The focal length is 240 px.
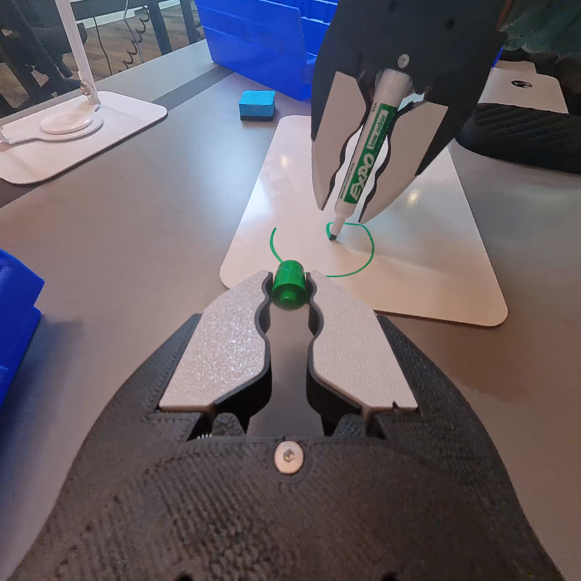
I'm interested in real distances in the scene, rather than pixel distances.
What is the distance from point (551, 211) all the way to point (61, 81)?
5.697 ft

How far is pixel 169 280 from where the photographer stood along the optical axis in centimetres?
20.3

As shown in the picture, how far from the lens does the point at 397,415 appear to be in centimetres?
6.2

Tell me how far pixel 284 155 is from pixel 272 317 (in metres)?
0.23

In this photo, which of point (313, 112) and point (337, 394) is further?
point (313, 112)

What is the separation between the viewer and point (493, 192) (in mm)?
272

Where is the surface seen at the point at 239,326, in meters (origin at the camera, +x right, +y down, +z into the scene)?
(-0.019, 0.013, 0.089)

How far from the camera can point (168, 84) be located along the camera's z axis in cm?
43.6

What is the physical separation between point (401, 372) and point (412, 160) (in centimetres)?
15.7

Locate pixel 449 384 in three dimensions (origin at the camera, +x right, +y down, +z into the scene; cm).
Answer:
(4.6, 2.7, 7.0)

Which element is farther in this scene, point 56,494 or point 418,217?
point 418,217

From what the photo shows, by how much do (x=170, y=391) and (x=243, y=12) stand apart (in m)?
0.55

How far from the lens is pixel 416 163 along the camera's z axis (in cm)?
16.9

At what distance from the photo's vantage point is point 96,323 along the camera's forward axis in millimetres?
181

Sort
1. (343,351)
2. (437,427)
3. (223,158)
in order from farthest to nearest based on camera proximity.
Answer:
(223,158)
(343,351)
(437,427)

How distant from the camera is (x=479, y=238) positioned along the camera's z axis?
231 millimetres

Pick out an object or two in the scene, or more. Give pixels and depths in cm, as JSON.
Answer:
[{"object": "grey bench", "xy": [126, 251], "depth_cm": 22.0}, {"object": "blue eraser block", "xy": [257, 105], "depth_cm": 34.7}, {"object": "green cap", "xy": [287, 284], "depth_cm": 11.6}]

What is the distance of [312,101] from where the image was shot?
0.16 metres
